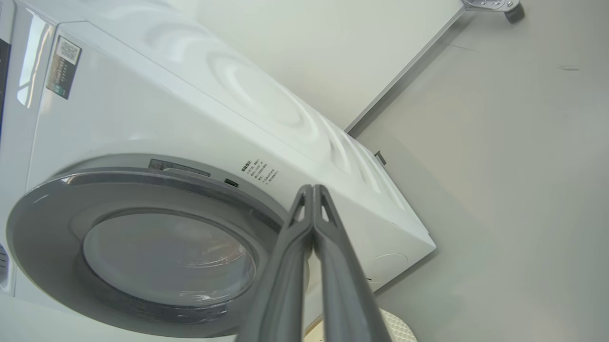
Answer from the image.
What's the camera depth reading for the point at <505, 61>? Answer in meters. Format: JSON
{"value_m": 0.588}

Which is closer to the camera if you compare the point at <407, 54> and the point at <53, 172>? Format: JSON
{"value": "point at <53, 172>"}

0.1 m: is the point at <181, 97> farther than that from the camera? Format: JSON
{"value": true}

Work out whether the point at <411, 114> or the point at <515, 178> is the more distant one. Format: JSON
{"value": "point at <411, 114>"}

Depth reading at the point at <224, 262>? Answer in meters. Format: JSON
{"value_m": 0.536}

